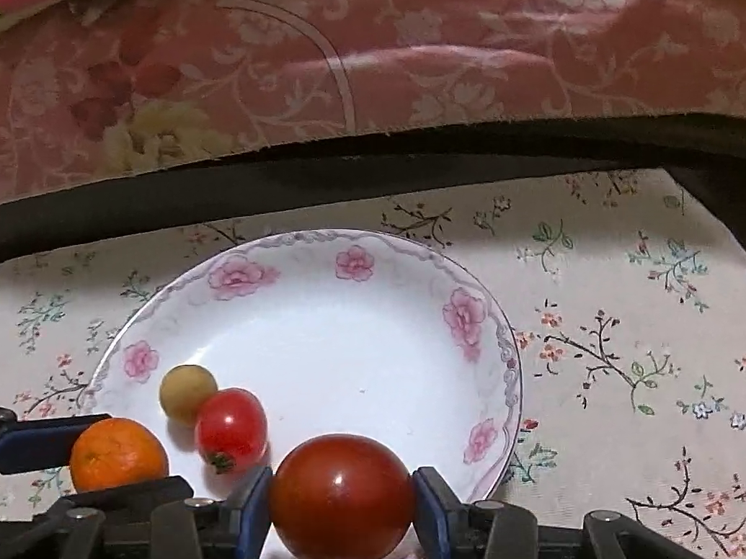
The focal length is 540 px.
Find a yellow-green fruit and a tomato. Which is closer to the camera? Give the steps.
Yellow-green fruit: at (189, 385), depth ~ 21.5 cm
Tomato: at (341, 491), depth ~ 12.1 cm
Compare the depths: 12.1 < 21.5
Closer: tomato
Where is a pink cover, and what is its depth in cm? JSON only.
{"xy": [421, 30], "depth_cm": 22.7}
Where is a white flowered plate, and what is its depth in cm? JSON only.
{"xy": [357, 332], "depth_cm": 24.9}
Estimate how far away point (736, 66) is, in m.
0.193
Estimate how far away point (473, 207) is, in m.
0.279
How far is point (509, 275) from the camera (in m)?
0.265
